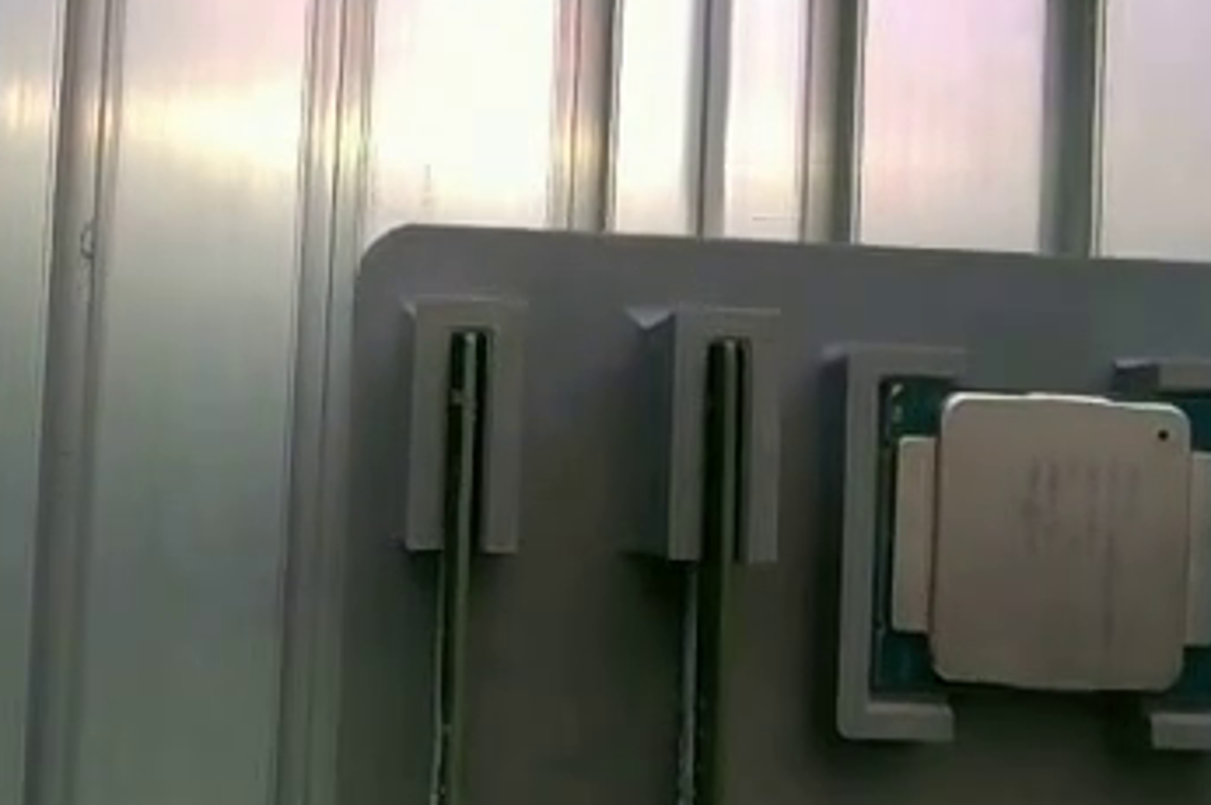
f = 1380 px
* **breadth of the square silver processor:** 1.5 inches
